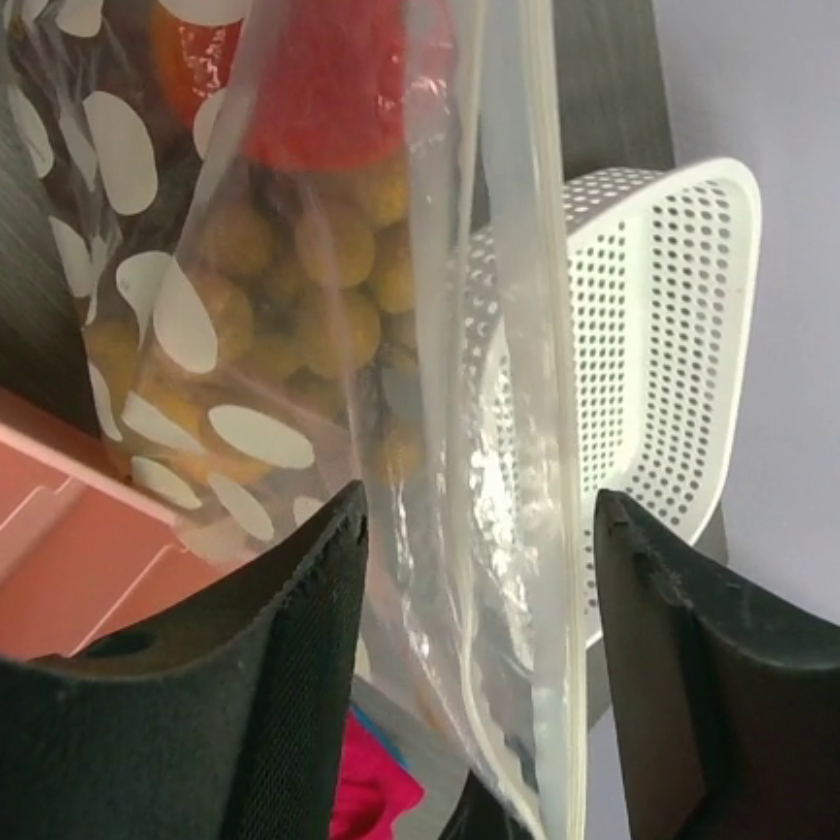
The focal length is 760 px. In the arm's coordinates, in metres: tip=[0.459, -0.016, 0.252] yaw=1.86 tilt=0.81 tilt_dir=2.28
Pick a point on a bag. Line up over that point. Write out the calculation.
Bag: pixel (214, 245)
Going straight down, the gripper lands at: (320, 389)
Gap right in the image ≈ -0.007 m
Gap up in the image ≈ 0.030 m
Image right, in the arm's axes = (cos(yaw), sin(yaw)) = (cos(1.86), sin(1.86)) = (-0.285, 0.958)
Image up, in the arm's axes = (-sin(yaw), cos(yaw)) = (-0.958, -0.285)
Move = gap right * image right + gap up * image up = -0.007 * (-0.285, 0.958) + 0.030 * (-0.958, -0.285) = (-0.027, -0.015) m
New position = tip + move = (0.459, -0.016) + (-0.027, -0.015) = (0.432, -0.031) m
Distance to move = sqrt((-0.027)^2 + (-0.015)^2) = 0.031 m
Lined up to begin with (within 0.02 m)? 0.031 >= 0.02, so no
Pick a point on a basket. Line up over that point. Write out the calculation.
Basket: pixel (662, 241)
Going straight down, the gripper lands at: (320, 389)
Gap right in the image ≈ 0.356 m
Gap up in the image ≈ -0.092 m (measured parallel to the ground, though from here the point appears above the landing spot)
Image right, in the arm's axes = (cos(yaw), sin(yaw)) = (cos(1.86), sin(1.86)) = (-0.285, 0.958)
Image up, in the arm's axes = (-sin(yaw), cos(yaw)) = (-0.958, -0.285)
Move = gap right * image right + gap up * image up = 0.356 * (-0.285, 0.958) + (-0.092) * (-0.958, -0.285) = (-0.013, 0.367) m
New position = tip + move = (0.459, -0.016) + (-0.013, 0.367) = (0.446, 0.351) m
Distance to move = sqrt((-0.013)^2 + 0.367^2) = 0.367 m
Lined up to begin with (within 0.02 m)? 0.367 >= 0.02, so no
